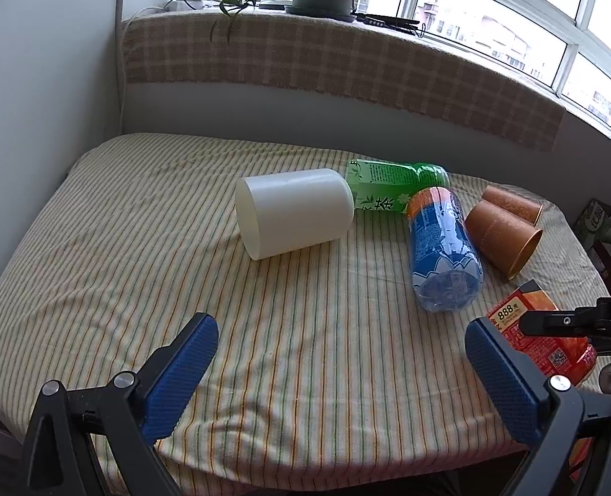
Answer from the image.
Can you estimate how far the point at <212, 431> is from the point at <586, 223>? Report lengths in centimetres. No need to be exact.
100 centimetres
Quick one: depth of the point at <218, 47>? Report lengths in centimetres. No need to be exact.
42 centimetres
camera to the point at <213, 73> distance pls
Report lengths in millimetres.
452 millimetres
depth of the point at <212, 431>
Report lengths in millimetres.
165 millimetres
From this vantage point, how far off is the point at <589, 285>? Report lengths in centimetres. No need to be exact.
30 centimetres
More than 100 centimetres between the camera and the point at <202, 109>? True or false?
false
